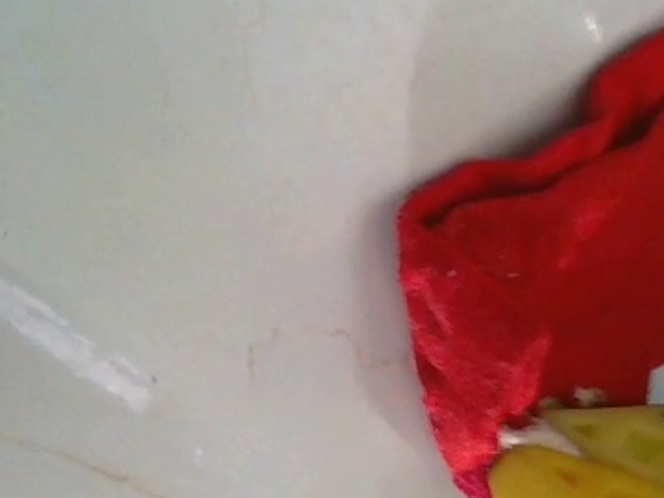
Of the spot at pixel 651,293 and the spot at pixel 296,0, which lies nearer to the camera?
The spot at pixel 296,0.
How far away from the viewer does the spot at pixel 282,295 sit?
Approximately 13.4cm.
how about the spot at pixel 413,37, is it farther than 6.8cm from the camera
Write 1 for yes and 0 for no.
1
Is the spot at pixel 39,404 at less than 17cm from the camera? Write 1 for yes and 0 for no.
1
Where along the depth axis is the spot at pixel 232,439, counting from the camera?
Approximately 14.7cm.
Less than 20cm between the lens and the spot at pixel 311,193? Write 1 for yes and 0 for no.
1
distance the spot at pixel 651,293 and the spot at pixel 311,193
Approximately 8.7cm.
